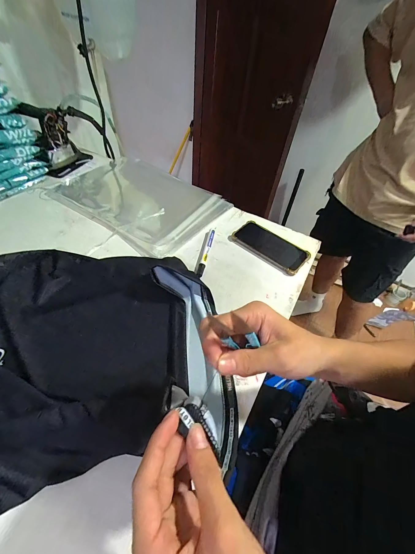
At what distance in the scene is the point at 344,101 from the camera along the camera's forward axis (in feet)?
3.670

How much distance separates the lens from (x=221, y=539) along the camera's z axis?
136 mm

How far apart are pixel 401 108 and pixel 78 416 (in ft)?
3.486

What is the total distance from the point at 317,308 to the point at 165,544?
58.75 inches

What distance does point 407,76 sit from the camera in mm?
811

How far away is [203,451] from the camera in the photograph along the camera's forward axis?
0.171m

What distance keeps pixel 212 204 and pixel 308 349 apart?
1.596 ft

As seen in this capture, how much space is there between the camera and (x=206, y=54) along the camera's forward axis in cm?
114.5

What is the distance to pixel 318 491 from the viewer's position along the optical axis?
36.2cm

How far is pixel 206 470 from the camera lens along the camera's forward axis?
0.532 ft

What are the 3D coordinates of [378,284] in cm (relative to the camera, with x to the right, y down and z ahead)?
(65.7, 2.8, 93.9)

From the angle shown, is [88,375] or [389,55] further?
[389,55]

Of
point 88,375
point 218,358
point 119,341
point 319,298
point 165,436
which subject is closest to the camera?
point 165,436

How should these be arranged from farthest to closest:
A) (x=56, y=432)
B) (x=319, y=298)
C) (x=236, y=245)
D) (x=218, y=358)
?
(x=319, y=298), (x=236, y=245), (x=56, y=432), (x=218, y=358)

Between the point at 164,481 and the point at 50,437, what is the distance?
20.9 centimetres

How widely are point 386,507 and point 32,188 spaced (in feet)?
3.057

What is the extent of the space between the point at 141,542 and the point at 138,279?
0.371 metres

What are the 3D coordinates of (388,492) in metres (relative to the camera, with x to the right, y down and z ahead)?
(0.255, 0.305, 0.346)

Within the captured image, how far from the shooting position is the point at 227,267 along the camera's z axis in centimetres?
50.8

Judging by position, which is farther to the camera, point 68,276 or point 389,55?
point 389,55

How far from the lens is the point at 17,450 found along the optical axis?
0.925 feet

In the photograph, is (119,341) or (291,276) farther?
(291,276)

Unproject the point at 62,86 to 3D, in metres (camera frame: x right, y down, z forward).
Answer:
(-0.444, -0.580, 0.748)
